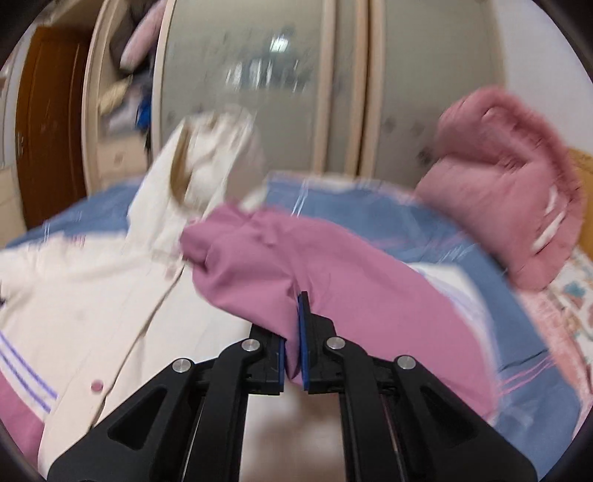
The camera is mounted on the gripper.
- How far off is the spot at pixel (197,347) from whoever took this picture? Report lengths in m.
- Roughly 0.191 m.
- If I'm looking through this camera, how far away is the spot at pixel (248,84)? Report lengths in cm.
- It's about 79.2 cm away.
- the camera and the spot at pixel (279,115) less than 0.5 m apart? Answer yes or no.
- No.
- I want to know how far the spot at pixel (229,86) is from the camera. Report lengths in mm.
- Roughly 793 mm.
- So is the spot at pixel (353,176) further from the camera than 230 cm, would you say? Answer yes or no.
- No.
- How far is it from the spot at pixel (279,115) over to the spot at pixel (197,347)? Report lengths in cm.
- ~92.8 cm
